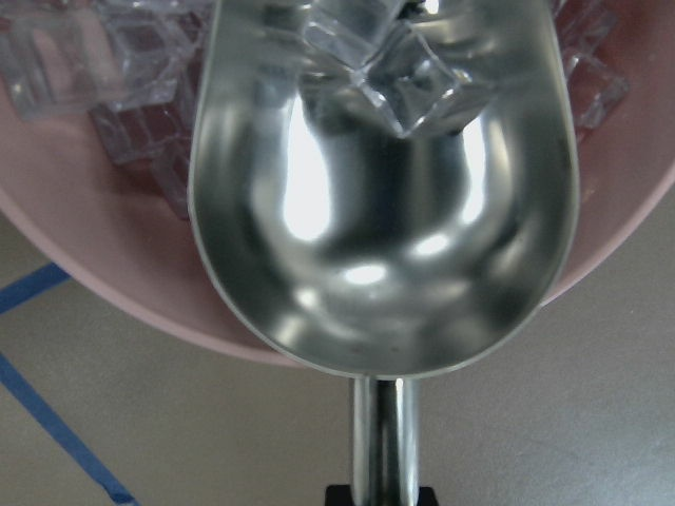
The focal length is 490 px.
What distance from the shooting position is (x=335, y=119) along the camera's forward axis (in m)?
0.146

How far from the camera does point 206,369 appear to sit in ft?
0.797

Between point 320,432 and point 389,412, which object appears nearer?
point 389,412

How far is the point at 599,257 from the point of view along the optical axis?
0.139m

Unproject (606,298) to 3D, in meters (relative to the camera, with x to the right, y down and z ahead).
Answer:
(0.144, 0.025, 0.262)

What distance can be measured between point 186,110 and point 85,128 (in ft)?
0.095

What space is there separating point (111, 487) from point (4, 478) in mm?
52

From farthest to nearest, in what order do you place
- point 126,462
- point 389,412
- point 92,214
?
point 126,462, point 92,214, point 389,412

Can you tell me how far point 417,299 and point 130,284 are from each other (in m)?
0.079

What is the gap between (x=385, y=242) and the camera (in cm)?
14.3

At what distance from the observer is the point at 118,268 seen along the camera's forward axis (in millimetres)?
133

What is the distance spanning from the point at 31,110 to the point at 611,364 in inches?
11.70

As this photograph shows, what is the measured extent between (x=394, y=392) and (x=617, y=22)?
130 mm

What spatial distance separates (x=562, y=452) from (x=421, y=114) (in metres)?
0.249

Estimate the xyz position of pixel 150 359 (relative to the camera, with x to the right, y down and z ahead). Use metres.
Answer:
(-0.092, 0.053, 0.237)

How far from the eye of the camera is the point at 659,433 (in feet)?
0.989

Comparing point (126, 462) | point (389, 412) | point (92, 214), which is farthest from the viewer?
point (126, 462)

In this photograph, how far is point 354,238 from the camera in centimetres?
14.3

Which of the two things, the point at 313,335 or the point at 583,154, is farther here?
the point at 583,154

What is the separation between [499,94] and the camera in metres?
0.145

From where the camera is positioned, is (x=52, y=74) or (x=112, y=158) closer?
(x=52, y=74)

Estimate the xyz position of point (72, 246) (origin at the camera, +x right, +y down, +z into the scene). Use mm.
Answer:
(-68, -1, 123)

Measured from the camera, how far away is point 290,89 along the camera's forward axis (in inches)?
5.74
